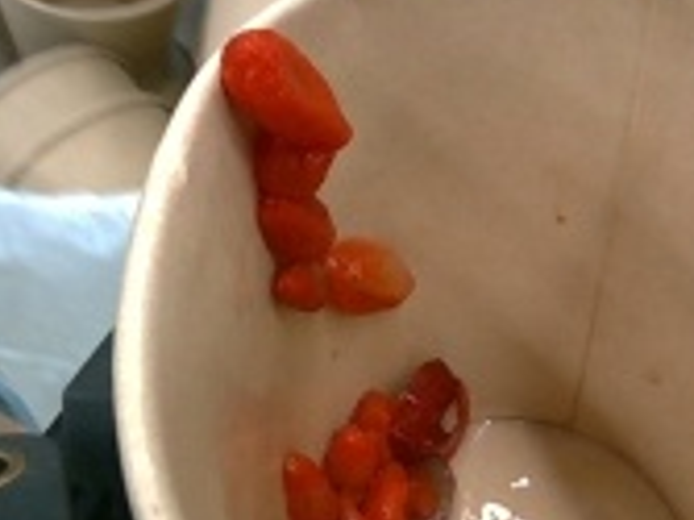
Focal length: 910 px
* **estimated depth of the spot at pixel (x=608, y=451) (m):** 0.17
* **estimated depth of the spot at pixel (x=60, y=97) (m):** 0.29
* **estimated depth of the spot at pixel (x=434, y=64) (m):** 0.11
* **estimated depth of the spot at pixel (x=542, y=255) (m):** 0.14
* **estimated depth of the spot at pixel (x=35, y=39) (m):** 0.31
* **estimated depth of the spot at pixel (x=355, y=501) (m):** 0.13
